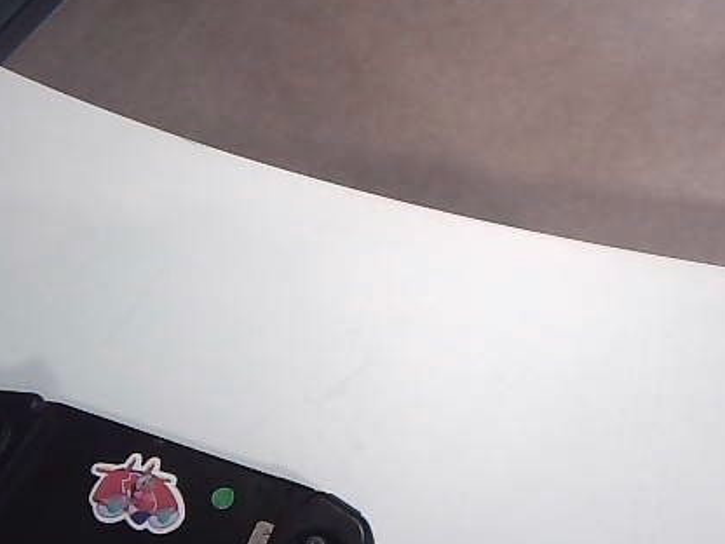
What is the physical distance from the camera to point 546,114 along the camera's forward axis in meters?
1.487

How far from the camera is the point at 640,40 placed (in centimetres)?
156.5

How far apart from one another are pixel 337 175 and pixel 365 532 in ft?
3.837

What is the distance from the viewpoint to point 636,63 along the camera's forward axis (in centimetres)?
153.3

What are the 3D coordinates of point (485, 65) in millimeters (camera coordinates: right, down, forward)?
(243, -409, 1576)

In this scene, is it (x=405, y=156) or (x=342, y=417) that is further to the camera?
(x=405, y=156)

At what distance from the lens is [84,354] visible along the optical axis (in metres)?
0.427

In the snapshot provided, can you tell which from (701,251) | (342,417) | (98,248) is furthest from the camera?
(701,251)

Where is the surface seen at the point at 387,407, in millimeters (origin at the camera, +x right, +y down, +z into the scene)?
(13, 68, 395)

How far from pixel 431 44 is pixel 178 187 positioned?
4.065 ft

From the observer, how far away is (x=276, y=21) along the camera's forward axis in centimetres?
171.4

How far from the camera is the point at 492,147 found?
1458 millimetres

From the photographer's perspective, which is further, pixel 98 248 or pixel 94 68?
pixel 94 68

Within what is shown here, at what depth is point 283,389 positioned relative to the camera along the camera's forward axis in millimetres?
406

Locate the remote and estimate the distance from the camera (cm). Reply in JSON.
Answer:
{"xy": [84, 518], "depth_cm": 34.5}

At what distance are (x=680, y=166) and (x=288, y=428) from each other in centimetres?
118.5

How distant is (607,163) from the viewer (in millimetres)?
1410

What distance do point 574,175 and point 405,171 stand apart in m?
0.299
